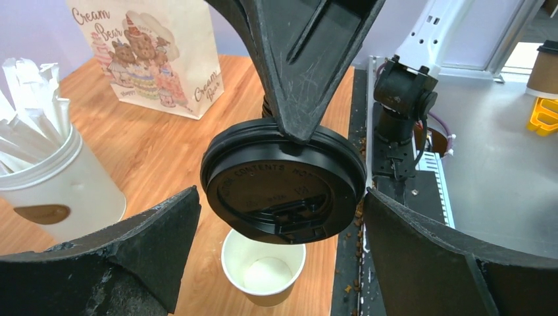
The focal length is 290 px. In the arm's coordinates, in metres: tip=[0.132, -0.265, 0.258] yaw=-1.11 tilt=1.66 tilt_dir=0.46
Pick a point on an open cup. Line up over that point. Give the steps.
Open cup: pixel (263, 276)
Spot straight below the gripper: (281, 194)
Gap right in the image ≈ -0.036 m
Gap up in the image ≈ 0.054 m (measured in the arm's xy plane; from this camera angle, the point appears below the landing spot)
Image right, in the arm's axes = (cos(yaw), sin(yaw)) = (cos(-1.11), sin(-1.11)) = (0.445, -0.896)
Image up, in the arm's axes = (-sin(yaw), cos(yaw)) = (0.896, 0.445)
Move = gap right × image right + gap up × image up = -0.036 × (0.445, -0.896) + 0.054 × (0.896, 0.445) = (0.032, 0.056) m
Target = tip + move = (0.132, -0.265) + (0.032, 0.056) = (0.164, -0.209) m
Distance to move = √(0.032² + 0.056²) = 0.064 m
Lined up before the move (within 0.02 m)? 0.064 ≥ 0.02, so no
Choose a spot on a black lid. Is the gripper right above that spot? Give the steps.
Black lid: pixel (283, 191)
Spot straight below the gripper: (281, 194)
Gap right in the image ≈ 0.001 m
Gap up in the image ≈ -0.006 m
Image right, in the arm's axes = (cos(yaw), sin(yaw)) = (cos(-1.11), sin(-1.11)) = (0.445, -0.896)
Image up, in the arm's axes = (-sin(yaw), cos(yaw)) = (0.896, 0.445)
Move = gap right × image right + gap up × image up = 0.001 × (0.445, -0.896) + (-0.006) × (0.896, 0.445) = (-0.005, -0.004) m
Target = tip + move = (0.132, -0.265) + (-0.005, -0.004) = (0.127, -0.269) m
Distance to move = √((-0.005)² + (-0.004)²) = 0.006 m
Lined up (within 0.02 m)? 0.006 < 0.02, so yes
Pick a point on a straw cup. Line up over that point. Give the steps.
Straw cup: pixel (56, 194)
Spot straight below the gripper: (281, 194)
Gap right in the image ≈ -0.273 m
Gap up in the image ≈ 0.107 m
Image right, in the arm's axes = (cos(yaw), sin(yaw)) = (cos(-1.11), sin(-1.11)) = (0.445, -0.896)
Image up, in the arm's axes = (-sin(yaw), cos(yaw)) = (0.896, 0.445)
Move = gap right × image right + gap up × image up = -0.273 × (0.445, -0.896) + 0.107 × (0.896, 0.445) = (-0.026, 0.292) m
Target = tip + move = (0.132, -0.265) + (-0.026, 0.292) = (0.106, 0.027) m
Distance to move = √((-0.026)² + 0.292²) = 0.293 m
Lined up before the move (within 0.02 m)? 0.293 ≥ 0.02, so no
